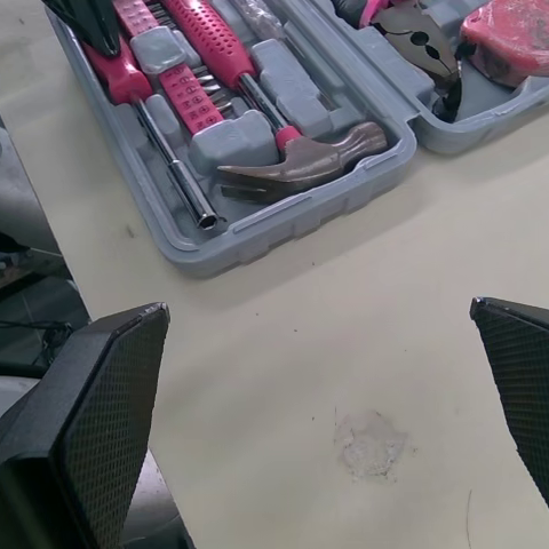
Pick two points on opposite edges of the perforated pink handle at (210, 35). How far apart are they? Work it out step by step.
True span ≈ 2.1 cm
Edge pixels: (195, 47), (226, 24)
Span in the image = √((226 - 195)² + (47 - 24)²) = 39 px
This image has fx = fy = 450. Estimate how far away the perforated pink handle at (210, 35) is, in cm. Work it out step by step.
Depth = focal length × true span / span in the image = 450 × 2.1 / 39 = 24.2 cm
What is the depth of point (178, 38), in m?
0.234
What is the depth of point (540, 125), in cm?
22.1
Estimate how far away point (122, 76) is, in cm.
21.6
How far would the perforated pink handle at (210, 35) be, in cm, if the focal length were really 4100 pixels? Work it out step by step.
Depth = focal length × true span / span in the image = 4100 × 2.1 / 39 = 220.8 cm
